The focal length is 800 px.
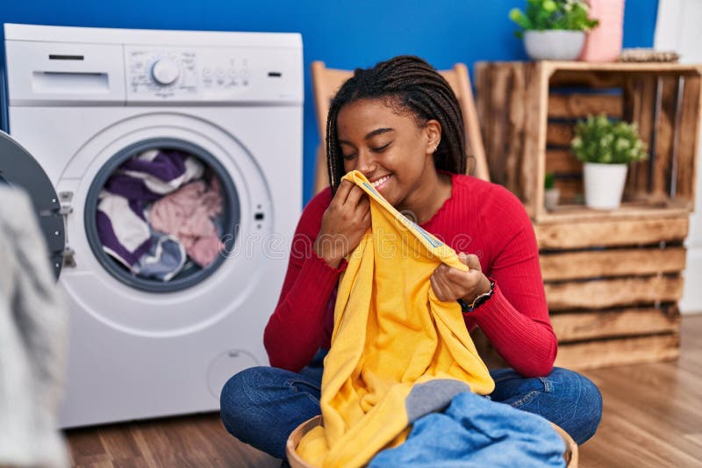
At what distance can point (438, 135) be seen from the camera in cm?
152

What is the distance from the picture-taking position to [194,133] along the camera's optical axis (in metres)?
1.98

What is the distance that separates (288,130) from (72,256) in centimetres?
62

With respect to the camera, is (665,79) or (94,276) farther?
(665,79)

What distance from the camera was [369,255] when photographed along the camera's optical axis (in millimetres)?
1410

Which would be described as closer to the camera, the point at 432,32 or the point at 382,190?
the point at 382,190

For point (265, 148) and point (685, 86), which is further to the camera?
point (685, 86)

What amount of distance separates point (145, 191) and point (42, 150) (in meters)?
0.26

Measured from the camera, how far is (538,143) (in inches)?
92.7

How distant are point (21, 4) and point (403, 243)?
4.38ft

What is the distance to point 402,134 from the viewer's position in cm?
143

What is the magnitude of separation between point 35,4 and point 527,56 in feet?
5.16

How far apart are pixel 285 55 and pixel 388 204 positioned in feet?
2.73

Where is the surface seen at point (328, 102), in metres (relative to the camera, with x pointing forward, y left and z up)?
(2.31, 0.07, 0.38)

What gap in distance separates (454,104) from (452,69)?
1.10 meters

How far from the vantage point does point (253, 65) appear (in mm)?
2010

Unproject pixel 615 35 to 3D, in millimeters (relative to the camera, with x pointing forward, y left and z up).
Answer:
(2455, -817, 612)

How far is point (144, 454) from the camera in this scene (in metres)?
1.87

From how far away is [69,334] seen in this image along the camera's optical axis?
1.95 metres

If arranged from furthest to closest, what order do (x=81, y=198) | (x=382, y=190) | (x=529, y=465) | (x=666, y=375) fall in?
(x=666, y=375), (x=81, y=198), (x=382, y=190), (x=529, y=465)

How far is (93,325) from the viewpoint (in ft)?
6.40

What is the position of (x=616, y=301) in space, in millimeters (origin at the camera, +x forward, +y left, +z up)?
(2518, -840, -214)

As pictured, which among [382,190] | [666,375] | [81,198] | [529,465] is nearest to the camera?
[529,465]
